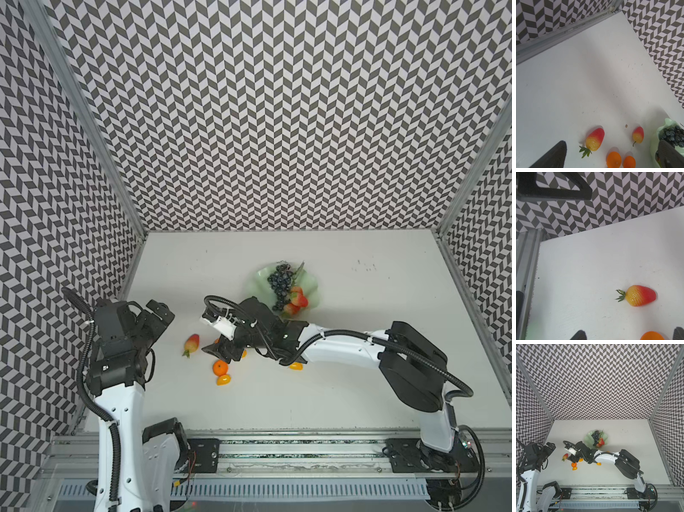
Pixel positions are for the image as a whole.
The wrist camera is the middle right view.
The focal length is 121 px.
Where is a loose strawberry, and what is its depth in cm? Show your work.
Pixel: (640, 295)
Endpoints: (620, 295), (656, 295)
Size in the image = 656 - 620 = 36 px
Real size ≈ 7.1 cm
Distance = focal length × real size / size in the image = 121 × 7.1 / 36 = 23.9 cm
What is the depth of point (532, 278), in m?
0.294
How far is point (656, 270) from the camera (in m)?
0.280
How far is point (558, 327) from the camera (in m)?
0.225
